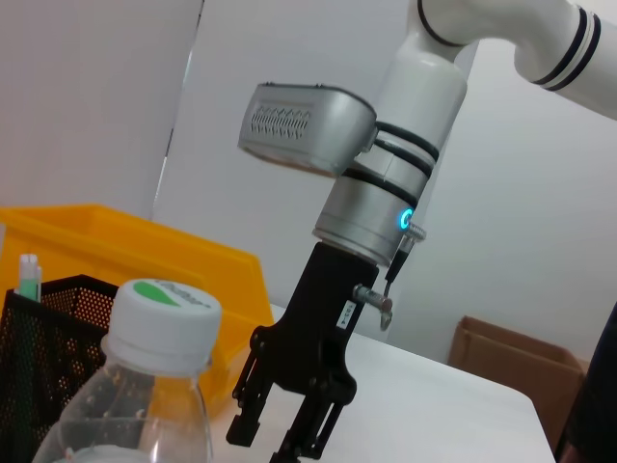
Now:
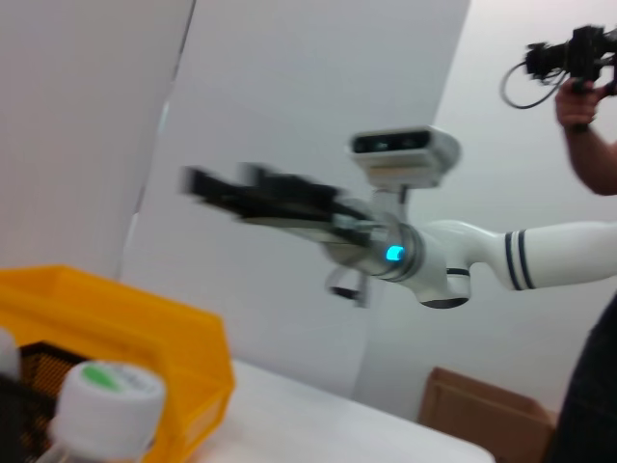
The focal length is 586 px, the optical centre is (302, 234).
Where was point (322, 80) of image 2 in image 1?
[359, 11]
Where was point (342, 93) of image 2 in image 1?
[381, 24]
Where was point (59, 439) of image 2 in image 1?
[111, 355]
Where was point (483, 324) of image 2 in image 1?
[515, 273]
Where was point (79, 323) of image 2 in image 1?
[118, 258]
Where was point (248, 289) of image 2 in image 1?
[282, 233]
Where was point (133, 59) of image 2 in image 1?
out of view
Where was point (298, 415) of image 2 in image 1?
hidden
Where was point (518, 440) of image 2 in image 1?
[548, 388]
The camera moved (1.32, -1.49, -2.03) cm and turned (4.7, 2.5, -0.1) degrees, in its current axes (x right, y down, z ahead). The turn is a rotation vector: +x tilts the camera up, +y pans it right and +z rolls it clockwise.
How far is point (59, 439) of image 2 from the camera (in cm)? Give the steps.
In image 1: (111, 355)
Lens distortion: small
With the camera's turn undone = (111, 355) rotated by (-4.7, -2.5, 0.1) degrees = (78, 408)
Parallax in y = 408 - 439 = -31 px
Pixels from centre = 408 - 234 = 174 px
Depth = (focal length · move down - pixels from centre · move ahead) / parallax = (586 · (-1.49) - 174 · (-2.03)) / (-31) = (-873.14 - (-353.22)) / (-31) = -519.92 / (-31) = 16.8 cm
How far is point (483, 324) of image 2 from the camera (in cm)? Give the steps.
In image 1: (515, 273)
Lens distortion: small
With the camera's turn undone = (515, 273) rotated by (-4.7, -2.5, 0.1) degrees = (488, 321)
Parallax in x = 488 - 483 = 5 px, too small to triangulate
Depth ≈ 260.5 cm
